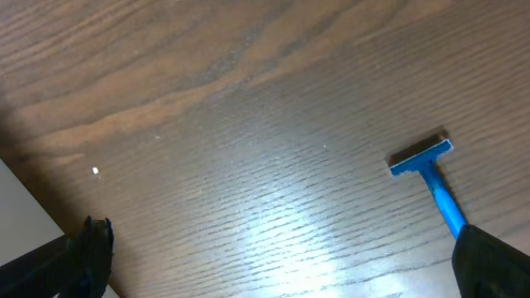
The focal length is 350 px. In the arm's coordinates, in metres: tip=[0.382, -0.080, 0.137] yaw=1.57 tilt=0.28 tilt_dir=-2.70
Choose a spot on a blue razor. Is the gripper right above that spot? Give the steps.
Blue razor: at (416, 159)
Going straight down, the gripper lands at: (308, 136)
Gap right in the image ≈ 0.072 m
Gap up in the image ≈ -0.012 m
Image right, in the arm's axes = (cos(yaw), sin(yaw)) = (cos(1.57), sin(1.57)) = (0.001, 1.000)
Image up, in the arm's axes = (-sin(yaw), cos(yaw)) = (-1.000, 0.001)
Move = gap right × image right + gap up × image up = 0.072 × (0.001, 1.000) + (-0.012) × (-1.000, 0.001) = (0.012, 0.072) m
New position = tip + move = (0.382, -0.080) + (0.012, 0.072) = (0.394, -0.008) m
Distance to move = √(0.012² + 0.072²) = 0.073 m
Lined up (within 0.02 m)? 0.073 ≥ 0.02, so no
